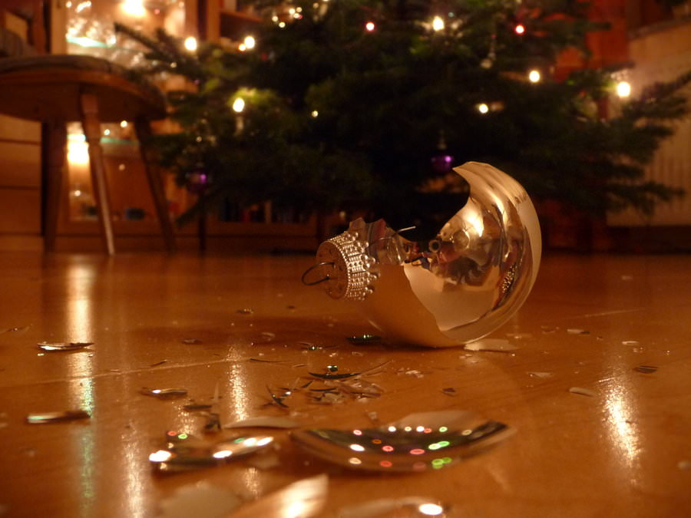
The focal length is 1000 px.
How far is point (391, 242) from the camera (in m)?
0.313
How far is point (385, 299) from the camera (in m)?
0.314
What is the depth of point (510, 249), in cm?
31.6
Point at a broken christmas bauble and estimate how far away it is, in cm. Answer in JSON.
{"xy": [441, 265], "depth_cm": 31.7}
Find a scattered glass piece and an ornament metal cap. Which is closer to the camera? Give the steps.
Scattered glass piece: pixel (405, 441), depth: about 22.3 cm
Ornament metal cap: pixel (346, 267), depth: about 30.5 cm
Depths: 22.3 < 30.5
Closer to the camera: scattered glass piece
